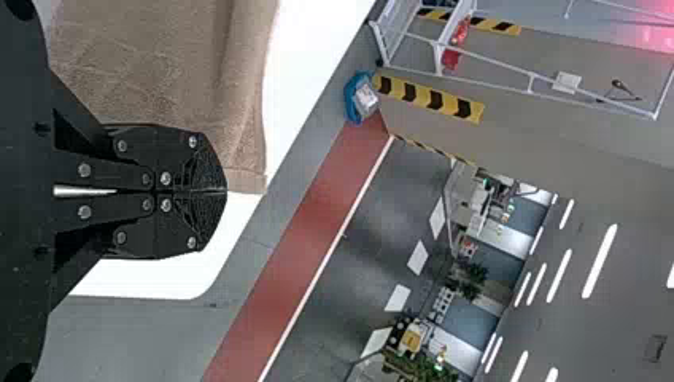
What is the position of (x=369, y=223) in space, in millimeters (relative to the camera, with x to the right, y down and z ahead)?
(299, 373, 3783)

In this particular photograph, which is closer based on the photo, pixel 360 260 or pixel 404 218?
pixel 360 260

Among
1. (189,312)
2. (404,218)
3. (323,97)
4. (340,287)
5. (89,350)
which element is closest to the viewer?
(89,350)

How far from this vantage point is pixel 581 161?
6.776 ft

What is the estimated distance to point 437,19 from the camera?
2.462 meters

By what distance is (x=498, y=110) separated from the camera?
2.144 metres

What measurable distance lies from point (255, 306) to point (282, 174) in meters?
0.988

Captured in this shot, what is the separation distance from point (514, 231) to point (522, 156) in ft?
38.447

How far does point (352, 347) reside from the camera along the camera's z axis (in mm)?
5469

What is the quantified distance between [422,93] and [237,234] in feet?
6.732

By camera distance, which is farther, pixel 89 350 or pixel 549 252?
pixel 549 252

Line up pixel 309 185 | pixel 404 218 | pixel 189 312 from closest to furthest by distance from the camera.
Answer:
pixel 189 312 → pixel 309 185 → pixel 404 218

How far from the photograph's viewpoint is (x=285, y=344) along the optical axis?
313.1 cm

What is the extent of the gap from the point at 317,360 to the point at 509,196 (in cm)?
918.4

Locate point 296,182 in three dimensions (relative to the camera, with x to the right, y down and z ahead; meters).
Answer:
(-0.290, -0.046, 2.197)

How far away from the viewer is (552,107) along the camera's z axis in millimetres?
2035

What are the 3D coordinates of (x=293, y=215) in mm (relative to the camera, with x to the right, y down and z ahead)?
(-330, 177, 2336)

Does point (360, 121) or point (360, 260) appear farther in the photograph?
point (360, 260)

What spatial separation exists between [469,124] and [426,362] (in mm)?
8714

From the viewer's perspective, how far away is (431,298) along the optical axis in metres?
11.626

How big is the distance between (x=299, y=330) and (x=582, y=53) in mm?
3116

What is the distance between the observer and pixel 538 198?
40.842ft

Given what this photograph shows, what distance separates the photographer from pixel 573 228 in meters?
9.401
